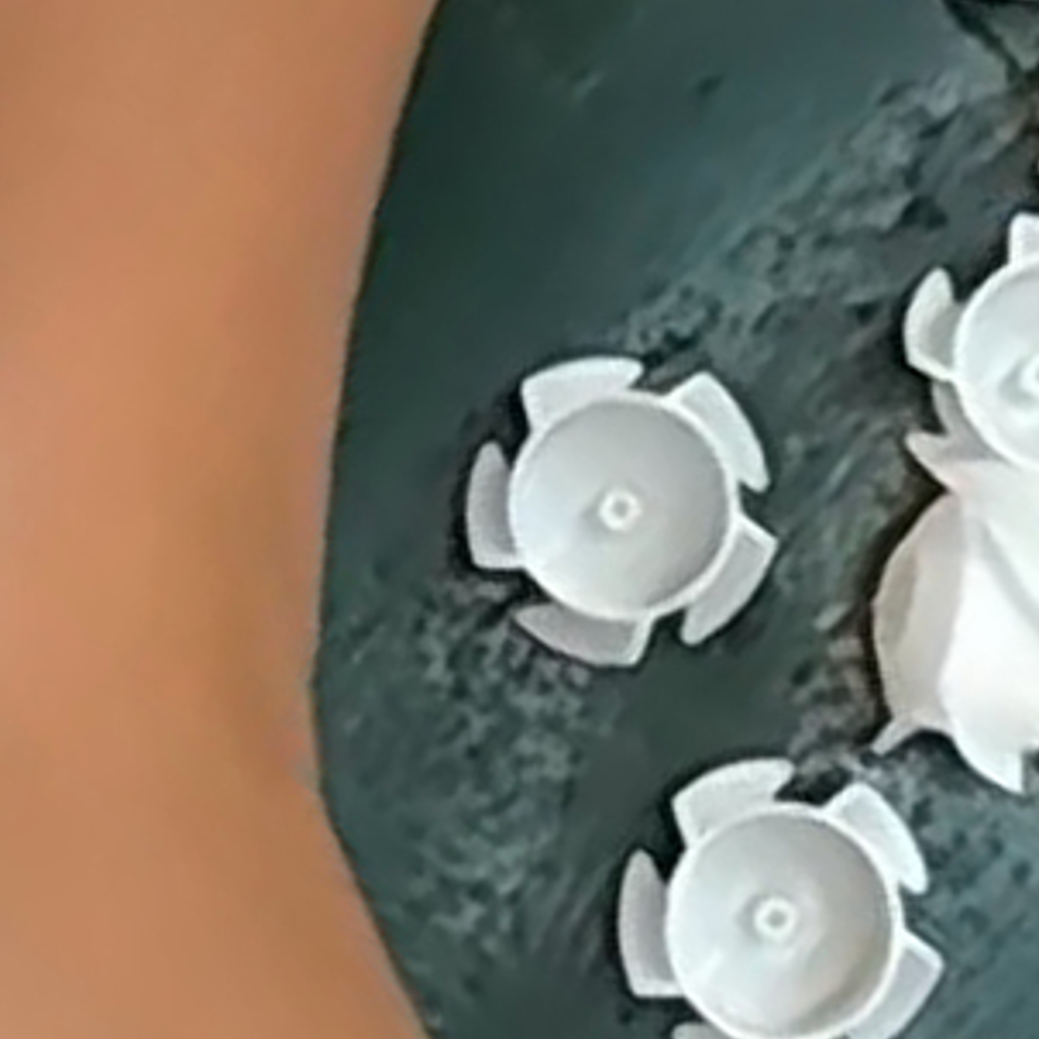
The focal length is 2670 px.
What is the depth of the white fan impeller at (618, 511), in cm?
29.7
